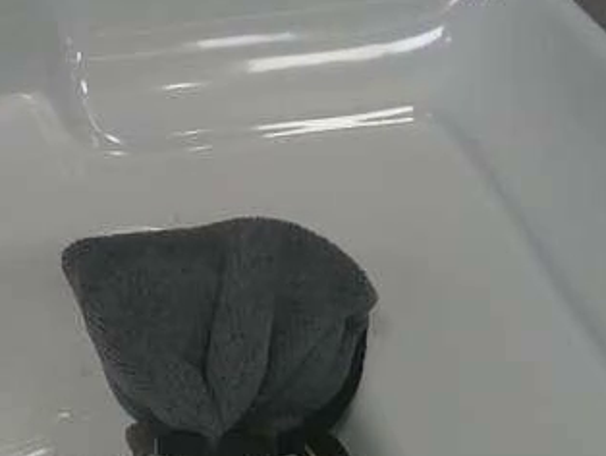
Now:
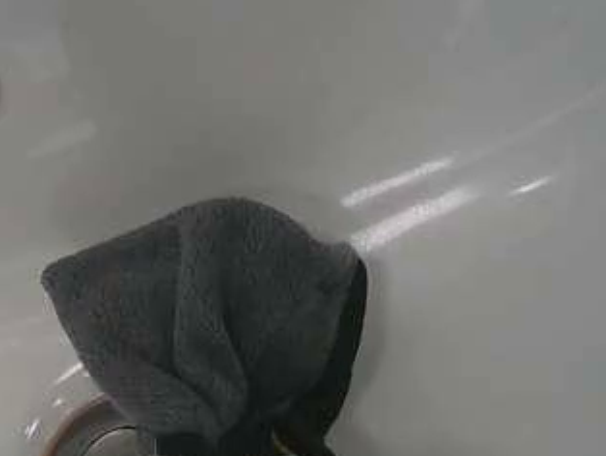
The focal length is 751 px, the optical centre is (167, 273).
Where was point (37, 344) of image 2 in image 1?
out of view
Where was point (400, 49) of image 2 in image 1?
out of view
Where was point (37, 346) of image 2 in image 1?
out of view
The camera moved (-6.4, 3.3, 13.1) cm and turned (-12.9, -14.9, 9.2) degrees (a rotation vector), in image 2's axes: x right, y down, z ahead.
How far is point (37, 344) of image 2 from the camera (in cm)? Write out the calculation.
Match in image 1: out of view, so can't triangulate
Depth ≈ 25.7 cm
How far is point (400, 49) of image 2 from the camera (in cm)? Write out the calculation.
Match in image 1: out of view, so can't triangulate
Depth ≈ 19.6 cm
